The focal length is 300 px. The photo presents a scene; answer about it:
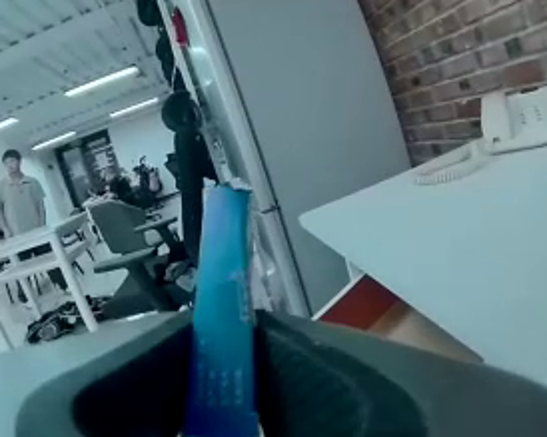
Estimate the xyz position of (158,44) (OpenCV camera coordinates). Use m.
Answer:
(-0.727, -1.121, 1.640)

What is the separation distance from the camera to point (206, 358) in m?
0.10

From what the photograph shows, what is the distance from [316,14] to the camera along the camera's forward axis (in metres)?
0.80

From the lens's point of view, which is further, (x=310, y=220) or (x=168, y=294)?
(x=168, y=294)

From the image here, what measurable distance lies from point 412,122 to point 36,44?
3658 mm

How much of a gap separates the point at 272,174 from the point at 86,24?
3.18m

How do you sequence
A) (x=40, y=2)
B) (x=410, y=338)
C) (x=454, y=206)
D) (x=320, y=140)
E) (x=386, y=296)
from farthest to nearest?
(x=40, y=2) > (x=320, y=140) > (x=386, y=296) > (x=410, y=338) > (x=454, y=206)

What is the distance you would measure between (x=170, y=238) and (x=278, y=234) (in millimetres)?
826

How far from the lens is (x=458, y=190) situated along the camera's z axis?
1.337 ft

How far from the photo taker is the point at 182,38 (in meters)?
0.92

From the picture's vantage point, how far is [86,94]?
3.21m

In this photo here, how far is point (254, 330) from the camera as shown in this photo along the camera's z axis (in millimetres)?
105

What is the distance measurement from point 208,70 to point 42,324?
210.5 cm

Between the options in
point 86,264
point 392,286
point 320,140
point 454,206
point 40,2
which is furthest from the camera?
point 86,264

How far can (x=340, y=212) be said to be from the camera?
49.6 centimetres

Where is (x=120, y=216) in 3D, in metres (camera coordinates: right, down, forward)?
(-0.973, 0.009, 1.778)

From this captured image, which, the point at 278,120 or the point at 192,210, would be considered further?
the point at 192,210

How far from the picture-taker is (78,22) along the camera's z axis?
2.37 meters

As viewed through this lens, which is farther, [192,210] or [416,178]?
[192,210]

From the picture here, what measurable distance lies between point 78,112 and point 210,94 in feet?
11.21

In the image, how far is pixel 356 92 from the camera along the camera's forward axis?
0.88 metres

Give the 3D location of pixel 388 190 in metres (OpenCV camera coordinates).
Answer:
(0.200, -0.045, 0.516)

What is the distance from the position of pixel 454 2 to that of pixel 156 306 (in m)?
1.30
